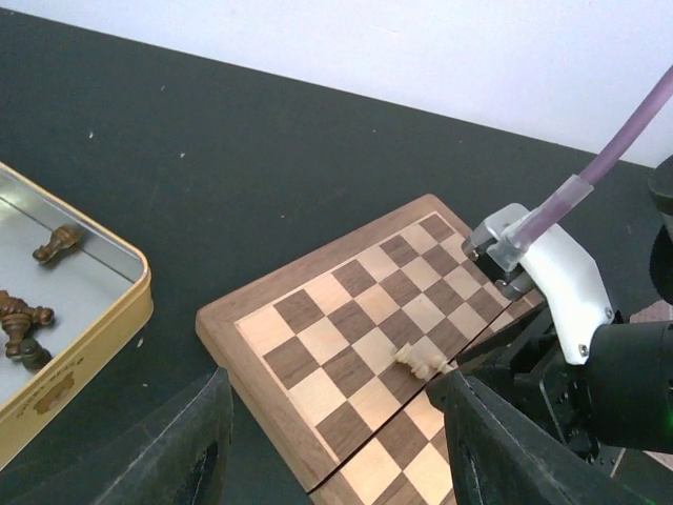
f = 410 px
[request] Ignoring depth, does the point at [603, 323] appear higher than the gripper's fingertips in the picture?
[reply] Yes.
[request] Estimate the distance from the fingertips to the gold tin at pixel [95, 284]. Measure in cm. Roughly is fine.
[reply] About 28 centimeters.
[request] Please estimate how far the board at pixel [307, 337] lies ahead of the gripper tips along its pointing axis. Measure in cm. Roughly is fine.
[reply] About 18 centimeters.
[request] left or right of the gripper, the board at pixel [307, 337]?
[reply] Left.
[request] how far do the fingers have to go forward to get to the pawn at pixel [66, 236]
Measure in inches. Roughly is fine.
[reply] About 8 inches.
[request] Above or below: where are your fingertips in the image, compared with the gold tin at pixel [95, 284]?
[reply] Below.
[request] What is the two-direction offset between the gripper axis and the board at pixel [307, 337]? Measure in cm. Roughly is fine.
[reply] 3 centimeters to the left, 12 centimeters down.
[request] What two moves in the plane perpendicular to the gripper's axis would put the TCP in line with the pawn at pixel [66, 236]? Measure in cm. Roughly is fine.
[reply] 21 centimeters to the left, 5 centimeters down.
